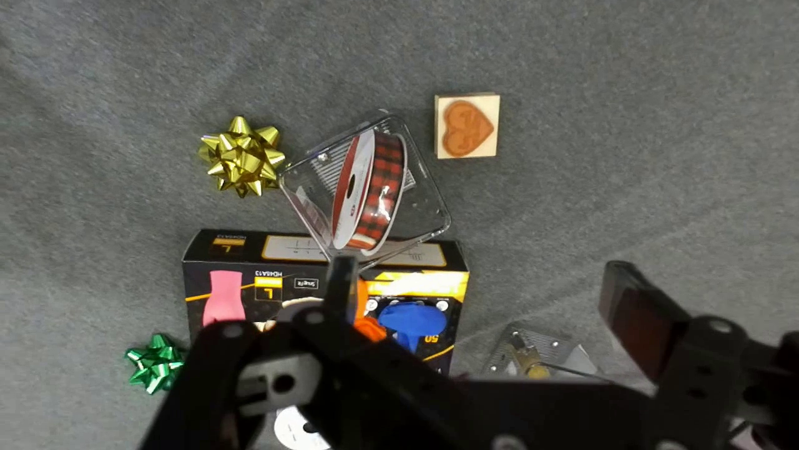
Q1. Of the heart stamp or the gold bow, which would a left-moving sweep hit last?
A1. The gold bow.

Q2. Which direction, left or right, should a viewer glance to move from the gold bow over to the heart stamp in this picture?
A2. Right.

